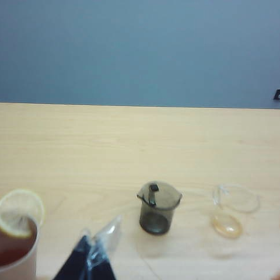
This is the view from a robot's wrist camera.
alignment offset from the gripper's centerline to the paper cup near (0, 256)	13 centimetres left and 20 centimetres down
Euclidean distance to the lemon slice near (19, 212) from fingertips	24 centimetres
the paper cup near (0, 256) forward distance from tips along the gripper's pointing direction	14 centimetres
